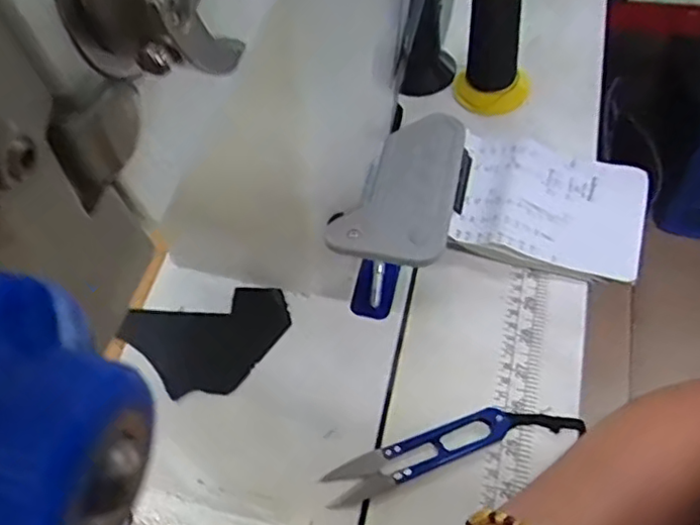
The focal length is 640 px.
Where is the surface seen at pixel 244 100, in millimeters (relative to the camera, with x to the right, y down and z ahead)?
(-49, -76, 300)

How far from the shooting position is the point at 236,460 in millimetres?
398

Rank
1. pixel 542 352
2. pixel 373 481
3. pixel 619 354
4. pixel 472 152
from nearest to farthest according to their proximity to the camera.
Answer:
pixel 373 481 < pixel 542 352 < pixel 472 152 < pixel 619 354

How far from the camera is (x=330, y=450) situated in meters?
0.404

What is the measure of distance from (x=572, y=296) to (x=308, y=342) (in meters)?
0.187

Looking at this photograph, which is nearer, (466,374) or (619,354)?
(466,374)

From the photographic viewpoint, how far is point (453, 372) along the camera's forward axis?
0.428 m

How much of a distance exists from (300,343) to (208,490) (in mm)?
111

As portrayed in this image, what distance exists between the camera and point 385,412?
1.379 feet

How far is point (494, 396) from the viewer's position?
415mm

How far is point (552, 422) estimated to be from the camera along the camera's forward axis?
396 mm

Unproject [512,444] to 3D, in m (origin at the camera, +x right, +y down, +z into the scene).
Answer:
(0.101, 0.113, 0.397)

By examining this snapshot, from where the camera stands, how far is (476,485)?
38.4cm

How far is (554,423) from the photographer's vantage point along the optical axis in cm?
39.6

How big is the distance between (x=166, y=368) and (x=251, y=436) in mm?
74

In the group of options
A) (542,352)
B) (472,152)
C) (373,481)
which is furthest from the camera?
(472,152)

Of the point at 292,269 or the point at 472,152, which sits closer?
the point at 292,269

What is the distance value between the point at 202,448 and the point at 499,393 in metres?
0.193

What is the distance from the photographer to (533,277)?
1.500 ft

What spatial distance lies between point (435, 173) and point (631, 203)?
0.176 meters

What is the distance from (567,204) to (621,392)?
1.184 m

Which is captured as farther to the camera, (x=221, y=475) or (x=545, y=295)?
(x=545, y=295)

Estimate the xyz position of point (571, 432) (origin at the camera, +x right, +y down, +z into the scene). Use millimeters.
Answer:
(136, 105, 392)
